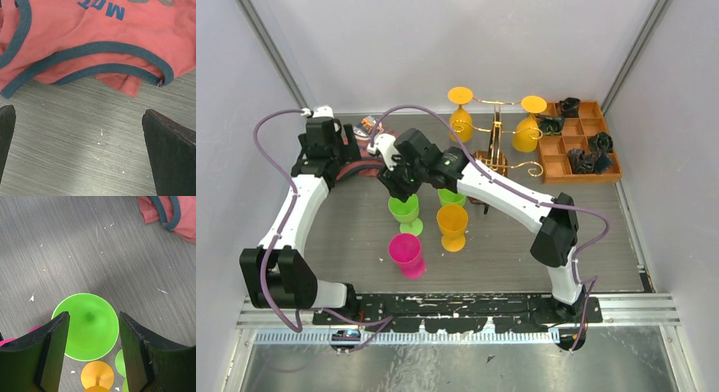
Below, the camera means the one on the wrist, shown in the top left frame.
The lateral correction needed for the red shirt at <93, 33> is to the right.
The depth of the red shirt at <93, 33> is 31.6 cm.
